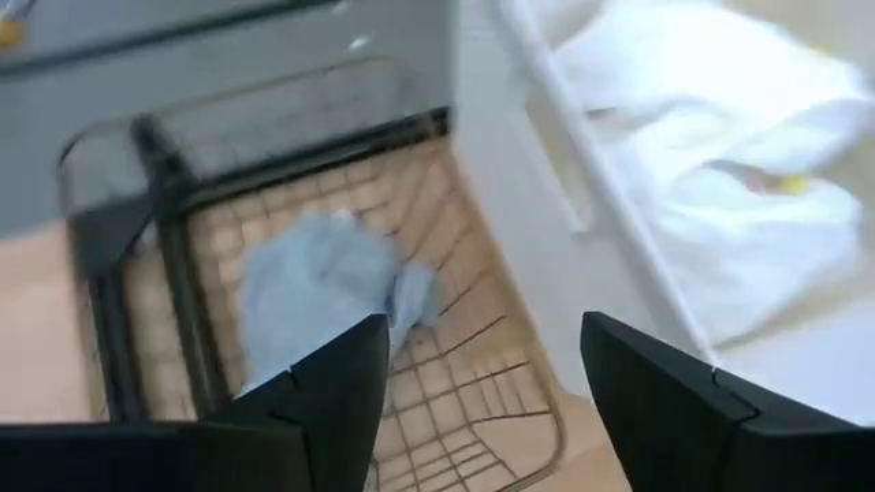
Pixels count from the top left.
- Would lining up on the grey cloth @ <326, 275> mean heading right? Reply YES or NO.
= NO
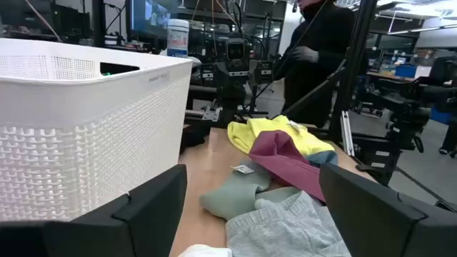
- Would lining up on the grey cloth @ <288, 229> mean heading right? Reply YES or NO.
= YES
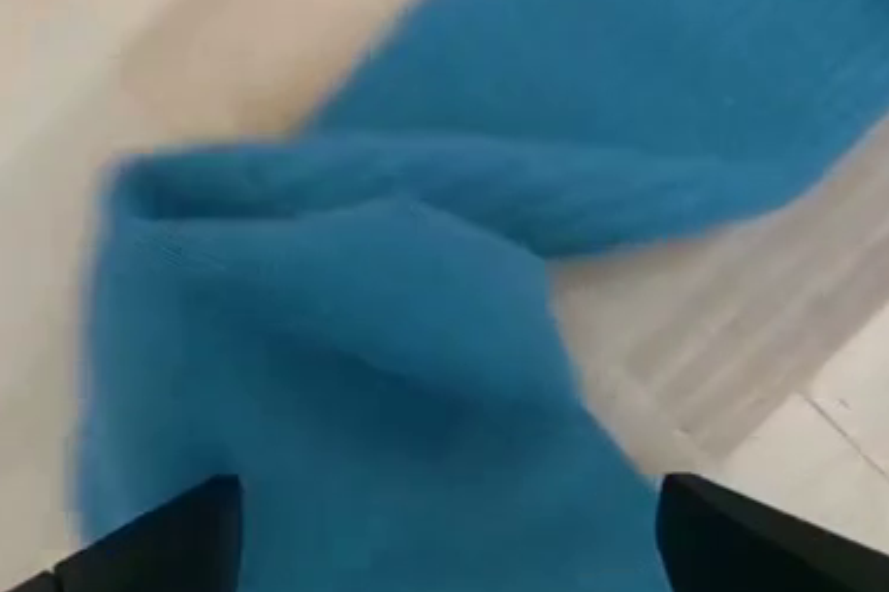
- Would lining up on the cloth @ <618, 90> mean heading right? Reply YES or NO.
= YES
